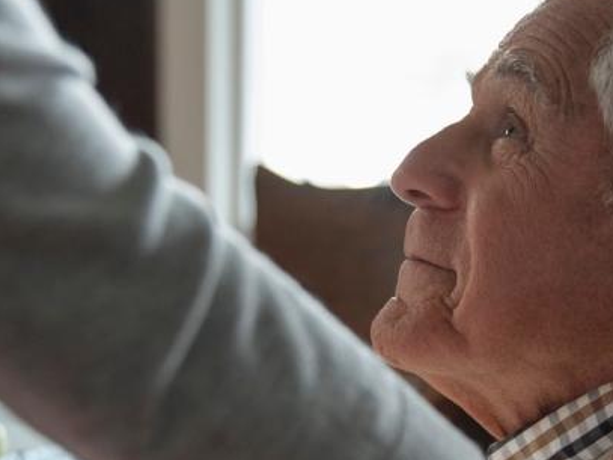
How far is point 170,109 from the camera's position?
406 centimetres

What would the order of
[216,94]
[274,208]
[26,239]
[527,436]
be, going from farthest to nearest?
[216,94] → [274,208] → [527,436] → [26,239]

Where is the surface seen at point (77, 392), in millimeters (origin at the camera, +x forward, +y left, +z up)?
(603, 94, -67)

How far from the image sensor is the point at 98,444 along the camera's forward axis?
2.02 feet

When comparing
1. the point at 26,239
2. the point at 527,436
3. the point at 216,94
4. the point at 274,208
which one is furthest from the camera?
the point at 216,94

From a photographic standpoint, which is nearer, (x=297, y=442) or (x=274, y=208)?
(x=297, y=442)

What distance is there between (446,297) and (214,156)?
2873 mm

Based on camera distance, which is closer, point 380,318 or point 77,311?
point 77,311

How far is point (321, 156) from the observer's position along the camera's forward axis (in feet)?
13.1

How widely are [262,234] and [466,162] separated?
123cm

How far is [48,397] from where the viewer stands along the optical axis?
1.99ft

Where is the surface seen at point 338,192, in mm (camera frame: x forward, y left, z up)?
(2301, -51, 60)

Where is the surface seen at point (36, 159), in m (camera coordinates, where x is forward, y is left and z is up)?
(0.59, 0.11, 0.03)

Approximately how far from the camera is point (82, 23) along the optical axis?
4168mm

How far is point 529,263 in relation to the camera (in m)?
1.09

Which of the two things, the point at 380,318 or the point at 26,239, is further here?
the point at 380,318

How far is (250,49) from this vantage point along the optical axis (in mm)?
3968

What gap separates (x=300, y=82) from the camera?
3.98 m

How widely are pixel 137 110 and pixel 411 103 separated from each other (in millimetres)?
813

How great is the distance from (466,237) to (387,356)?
12cm

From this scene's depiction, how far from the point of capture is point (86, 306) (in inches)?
23.4

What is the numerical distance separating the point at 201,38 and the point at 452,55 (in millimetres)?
690

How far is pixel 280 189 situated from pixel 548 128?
4.22ft
